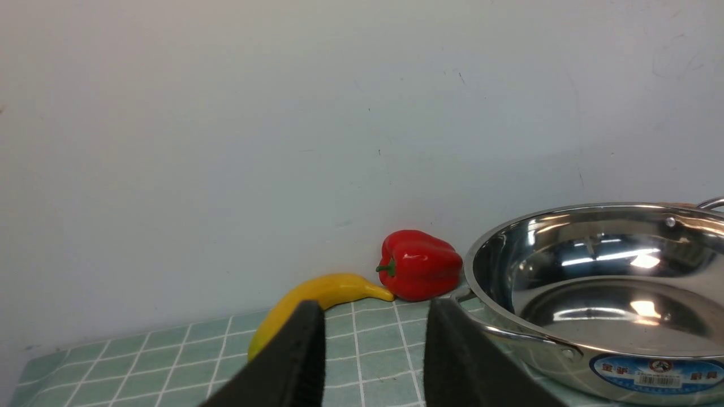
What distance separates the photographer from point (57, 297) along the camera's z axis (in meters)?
0.630

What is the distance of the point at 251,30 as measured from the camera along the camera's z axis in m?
0.520

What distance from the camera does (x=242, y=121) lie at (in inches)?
21.94

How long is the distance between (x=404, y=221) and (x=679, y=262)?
0.292m

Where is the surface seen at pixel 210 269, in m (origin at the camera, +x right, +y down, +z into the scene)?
(-0.188, 0.073, 0.630)

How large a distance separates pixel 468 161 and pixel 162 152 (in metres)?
0.346

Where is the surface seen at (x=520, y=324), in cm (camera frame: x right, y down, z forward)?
(11.7, 8.5, 38.1)

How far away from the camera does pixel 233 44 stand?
0.525 m

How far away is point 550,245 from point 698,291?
14.3 cm

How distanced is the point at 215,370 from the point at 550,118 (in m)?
0.467

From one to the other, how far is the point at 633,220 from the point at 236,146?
437mm

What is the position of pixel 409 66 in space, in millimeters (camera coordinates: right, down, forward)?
(50, -154, 548)

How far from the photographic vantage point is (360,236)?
628 millimetres

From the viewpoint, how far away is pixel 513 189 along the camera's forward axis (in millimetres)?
620

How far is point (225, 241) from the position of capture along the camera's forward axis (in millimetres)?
615

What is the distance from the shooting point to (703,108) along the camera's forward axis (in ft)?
1.966

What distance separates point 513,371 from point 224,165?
529 millimetres

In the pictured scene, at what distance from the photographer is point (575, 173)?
62.0 centimetres
